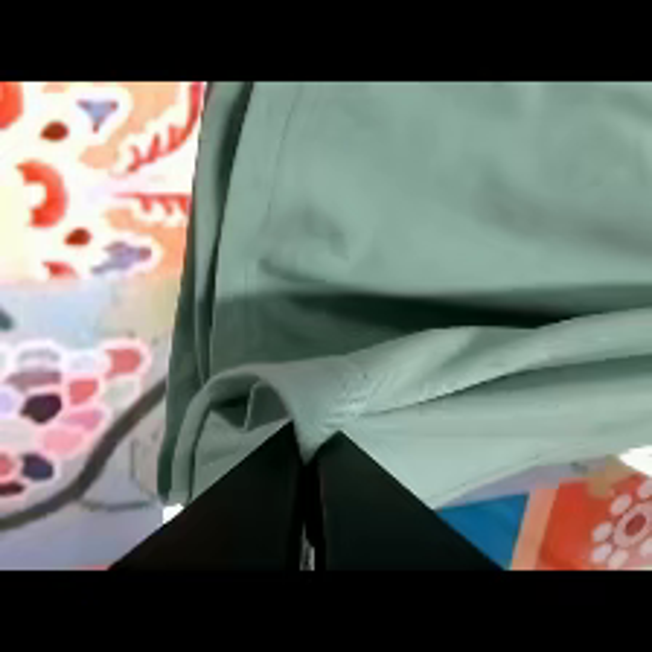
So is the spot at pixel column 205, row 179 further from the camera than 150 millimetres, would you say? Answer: Yes.
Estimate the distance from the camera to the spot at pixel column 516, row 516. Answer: 369 millimetres.
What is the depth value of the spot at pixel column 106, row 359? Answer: 253 millimetres.
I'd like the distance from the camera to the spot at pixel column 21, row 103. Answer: 208 millimetres.
